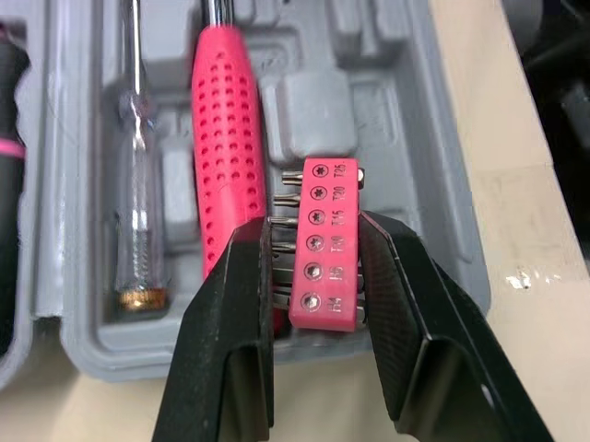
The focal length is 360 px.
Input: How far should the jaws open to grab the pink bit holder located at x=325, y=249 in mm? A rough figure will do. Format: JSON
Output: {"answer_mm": 16}
